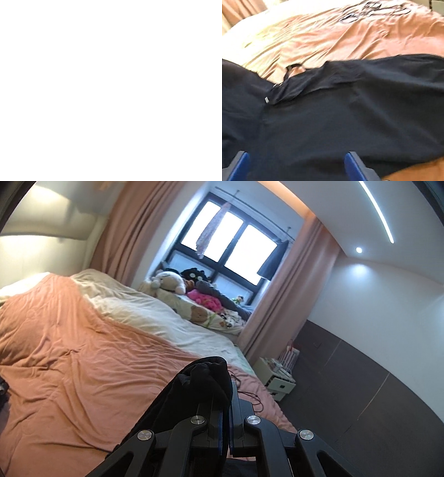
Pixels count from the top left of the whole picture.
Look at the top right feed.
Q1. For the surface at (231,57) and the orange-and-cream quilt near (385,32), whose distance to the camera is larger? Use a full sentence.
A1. From the camera's viewpoint, the farther of the surface at (231,57) and the orange-and-cream quilt near (385,32) is the surface at (231,57).

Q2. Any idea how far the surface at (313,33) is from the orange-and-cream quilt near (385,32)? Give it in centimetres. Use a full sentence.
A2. The vector from the surface at (313,33) to the orange-and-cream quilt near (385,32) has a length of 29.4 cm.

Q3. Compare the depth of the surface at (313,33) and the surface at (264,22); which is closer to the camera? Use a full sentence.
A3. Of the surface at (313,33) and the surface at (264,22), the shallower in depth is the surface at (313,33).

